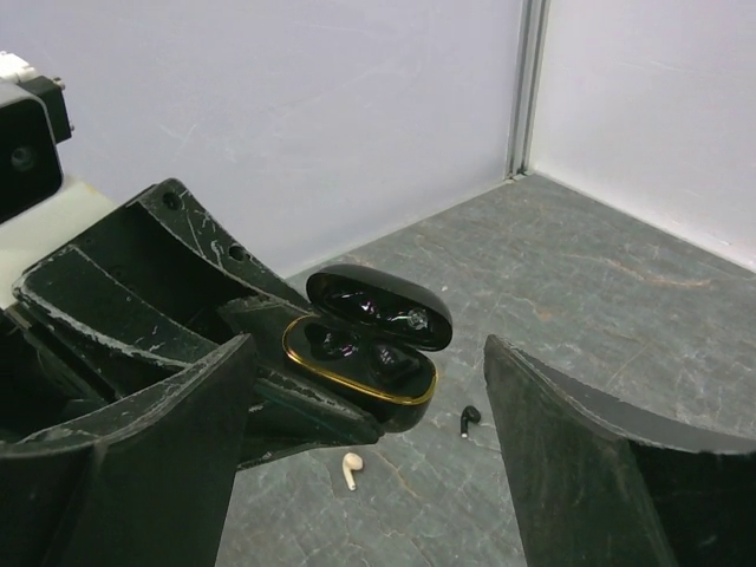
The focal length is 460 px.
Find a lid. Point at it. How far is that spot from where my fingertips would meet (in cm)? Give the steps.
Where the fingertips would meet: at (369, 348), depth ≈ 14.9 cm
Lid: at (373, 300), depth ≈ 15.8 cm
Forward = object depth - fingertip depth = 15.8 - 14.9 = 0.9 cm
Right of the fingertips ≈ 0.1 cm
Down from the fingertips ≈ -1.5 cm
Total distance = sqrt(forward^2 + right^2 + down^2) = sqrt(0.9^2 + 0.1^2 + (-1.5)^2) = 1.8 cm
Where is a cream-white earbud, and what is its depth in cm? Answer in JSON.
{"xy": [352, 463], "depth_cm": 41.5}
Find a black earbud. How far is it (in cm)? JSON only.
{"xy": [470, 414], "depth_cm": 44.8}
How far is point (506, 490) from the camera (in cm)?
39.5
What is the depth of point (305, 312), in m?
0.174
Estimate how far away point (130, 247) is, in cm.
17.7
